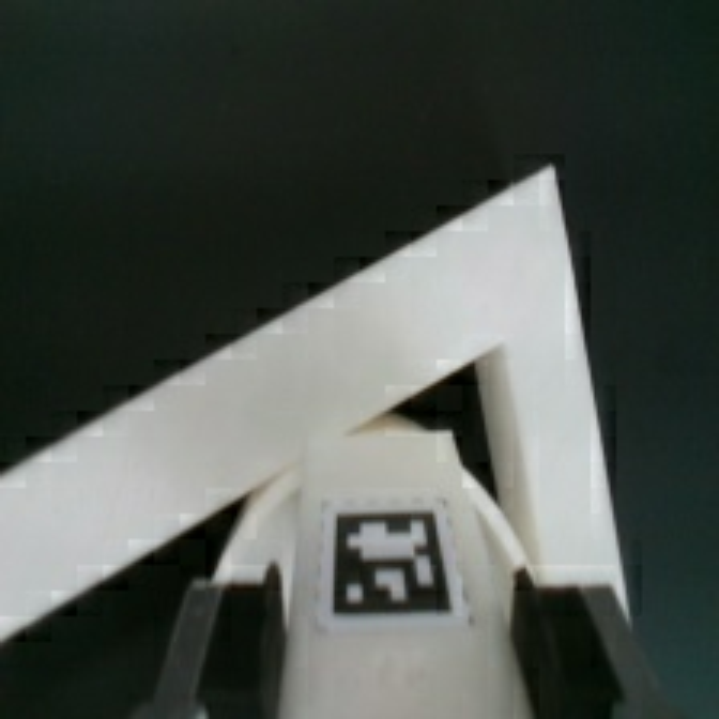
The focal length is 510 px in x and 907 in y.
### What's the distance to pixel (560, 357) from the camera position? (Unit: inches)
Pixel (560, 357) sits about 5.2 inches away.

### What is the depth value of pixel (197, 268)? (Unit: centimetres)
15.0 centimetres from the camera.

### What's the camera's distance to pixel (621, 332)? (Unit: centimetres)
Approximately 16.3 centimetres.

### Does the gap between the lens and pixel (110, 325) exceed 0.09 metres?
Yes.

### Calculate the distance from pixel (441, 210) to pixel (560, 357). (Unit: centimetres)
Estimated: 4.5 centimetres.

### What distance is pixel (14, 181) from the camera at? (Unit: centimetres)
It's roughly 14.5 centimetres from the lens.

